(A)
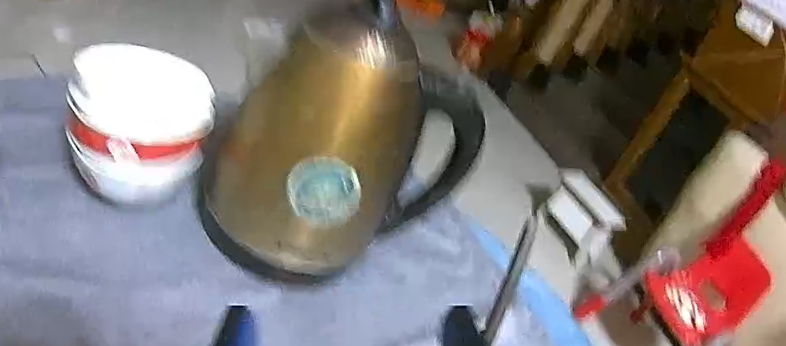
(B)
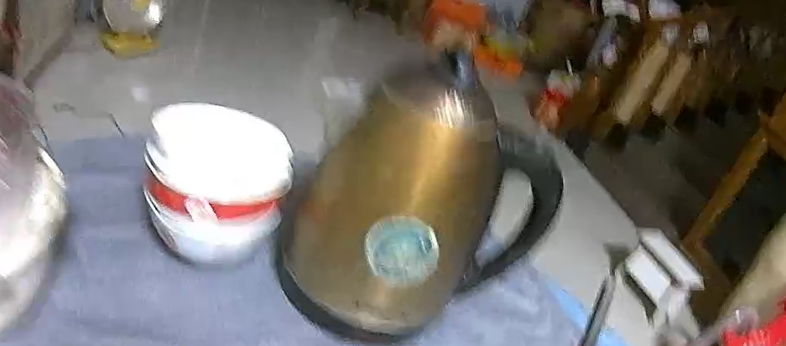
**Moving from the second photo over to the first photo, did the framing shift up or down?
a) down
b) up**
a

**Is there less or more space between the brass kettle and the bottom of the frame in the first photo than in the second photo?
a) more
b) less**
a

